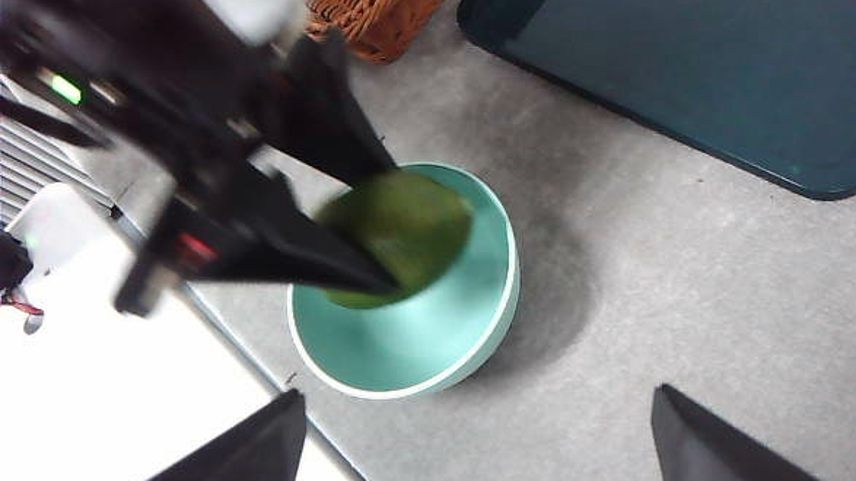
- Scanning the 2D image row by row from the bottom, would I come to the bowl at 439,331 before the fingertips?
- No.
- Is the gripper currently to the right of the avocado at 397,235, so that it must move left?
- yes
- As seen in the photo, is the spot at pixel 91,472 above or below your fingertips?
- The spot at pixel 91,472 appears below the fingertips in the photo.
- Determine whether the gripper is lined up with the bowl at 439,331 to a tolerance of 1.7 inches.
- no
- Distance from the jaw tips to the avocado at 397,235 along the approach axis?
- 14.9 centimeters forward.
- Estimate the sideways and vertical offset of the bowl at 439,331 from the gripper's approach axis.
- Move the gripper 2.1 centimeters left and 9.5 centimeters down.
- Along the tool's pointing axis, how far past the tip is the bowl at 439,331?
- About 20.6 centimeters, forward only.
